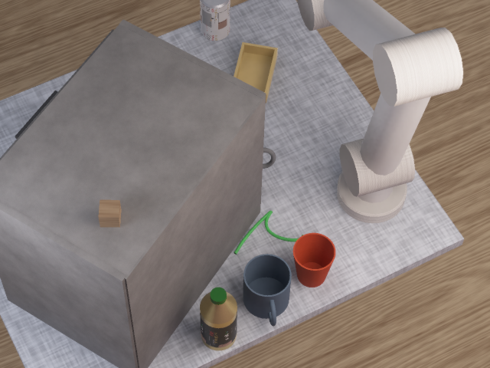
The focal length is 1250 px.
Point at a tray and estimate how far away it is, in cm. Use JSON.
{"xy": [256, 66], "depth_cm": 276.1}
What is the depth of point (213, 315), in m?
2.30
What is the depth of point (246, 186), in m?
2.39
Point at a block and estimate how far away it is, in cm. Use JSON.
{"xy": [109, 213], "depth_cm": 205.3}
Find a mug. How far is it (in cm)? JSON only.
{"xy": [266, 287], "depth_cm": 247.5}
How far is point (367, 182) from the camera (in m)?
2.44
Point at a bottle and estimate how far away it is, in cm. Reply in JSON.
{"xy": [218, 320], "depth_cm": 230.0}
